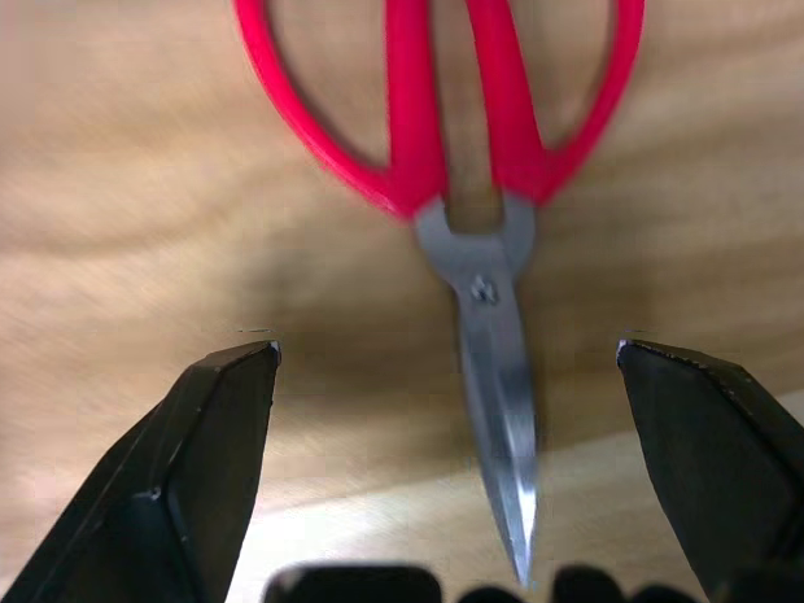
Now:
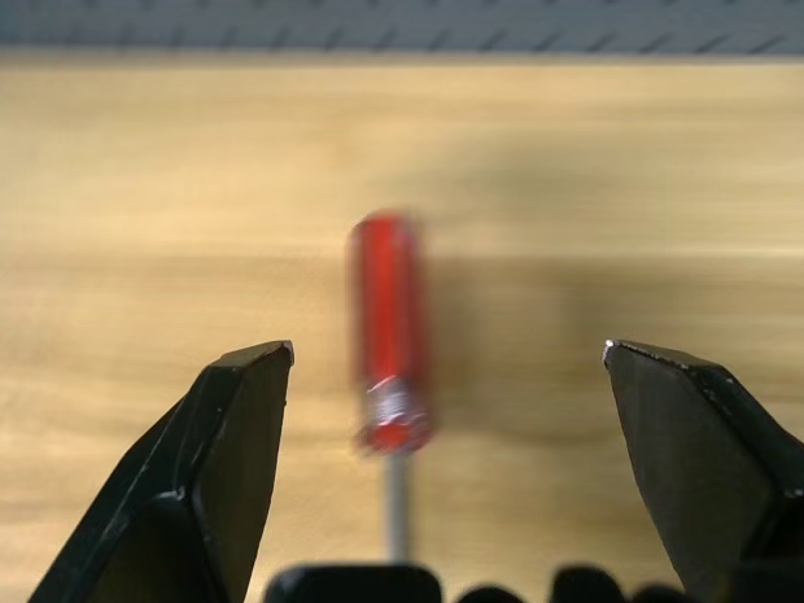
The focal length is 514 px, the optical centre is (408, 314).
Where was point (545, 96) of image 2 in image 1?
out of view
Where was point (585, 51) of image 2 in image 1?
out of view
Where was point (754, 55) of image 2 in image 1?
out of view
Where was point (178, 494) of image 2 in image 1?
on the gripper
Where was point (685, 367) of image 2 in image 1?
on the gripper
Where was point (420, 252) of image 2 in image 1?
out of view
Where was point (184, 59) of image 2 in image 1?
out of view
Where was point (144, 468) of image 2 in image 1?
on the gripper
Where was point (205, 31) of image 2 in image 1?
out of view
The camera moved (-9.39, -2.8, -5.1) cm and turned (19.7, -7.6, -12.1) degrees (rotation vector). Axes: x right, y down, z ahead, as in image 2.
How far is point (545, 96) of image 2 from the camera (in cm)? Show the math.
Match in image 1: out of view, so can't triangulate
Depth by eye ≈ 22.5 cm
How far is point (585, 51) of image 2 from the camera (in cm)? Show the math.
Match in image 1: out of view, so can't triangulate
Depth by eye ≈ 23.1 cm
